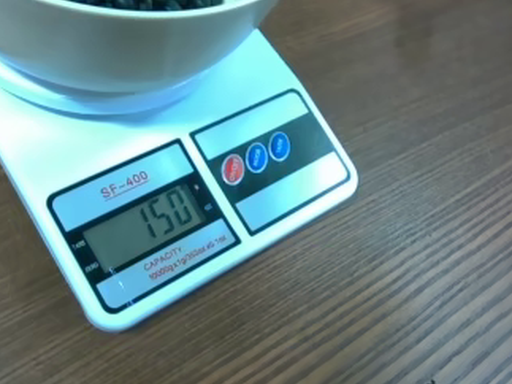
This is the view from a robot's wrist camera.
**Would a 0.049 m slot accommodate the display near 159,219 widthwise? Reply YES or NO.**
YES

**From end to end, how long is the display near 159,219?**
5.0 cm

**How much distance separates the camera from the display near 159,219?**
22.3 cm

